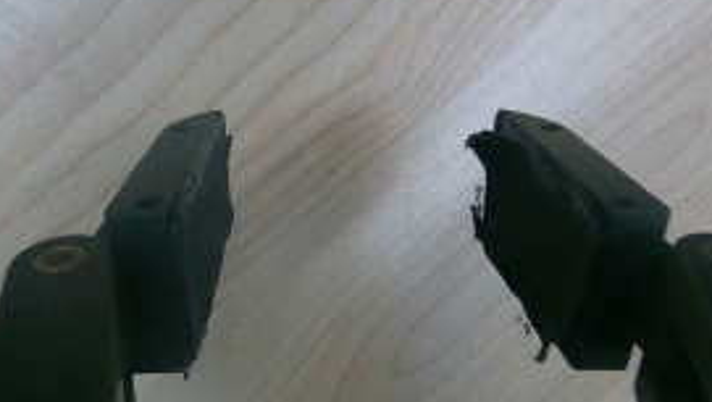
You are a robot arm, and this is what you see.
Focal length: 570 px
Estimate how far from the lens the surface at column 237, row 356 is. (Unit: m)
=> 0.144m
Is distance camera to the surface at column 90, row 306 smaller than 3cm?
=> no
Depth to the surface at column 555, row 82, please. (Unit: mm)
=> 146mm
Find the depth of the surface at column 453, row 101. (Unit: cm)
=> 14.2cm
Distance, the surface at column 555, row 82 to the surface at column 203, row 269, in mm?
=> 103mm
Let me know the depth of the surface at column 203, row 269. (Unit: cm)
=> 8.6cm
